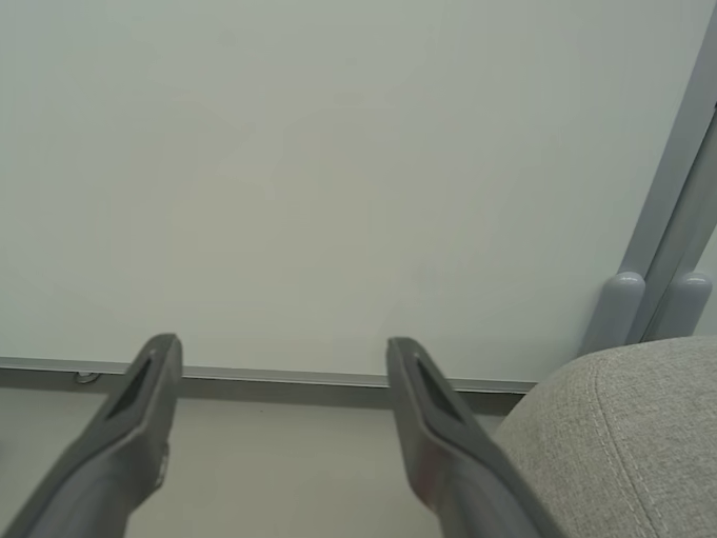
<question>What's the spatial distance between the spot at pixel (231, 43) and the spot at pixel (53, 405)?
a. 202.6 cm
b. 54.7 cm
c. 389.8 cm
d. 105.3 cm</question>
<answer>b. 54.7 cm</answer>
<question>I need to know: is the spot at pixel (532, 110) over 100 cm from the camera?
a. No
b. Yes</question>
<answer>a. No</answer>
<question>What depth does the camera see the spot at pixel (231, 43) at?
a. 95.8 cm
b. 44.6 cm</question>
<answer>b. 44.6 cm</answer>
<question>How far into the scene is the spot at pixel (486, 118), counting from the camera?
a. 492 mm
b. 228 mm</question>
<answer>a. 492 mm</answer>
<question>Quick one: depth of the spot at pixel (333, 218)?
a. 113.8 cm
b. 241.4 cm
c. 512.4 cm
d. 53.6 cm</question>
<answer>d. 53.6 cm</answer>
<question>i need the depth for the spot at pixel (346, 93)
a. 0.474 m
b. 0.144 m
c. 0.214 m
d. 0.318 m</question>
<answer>a. 0.474 m</answer>
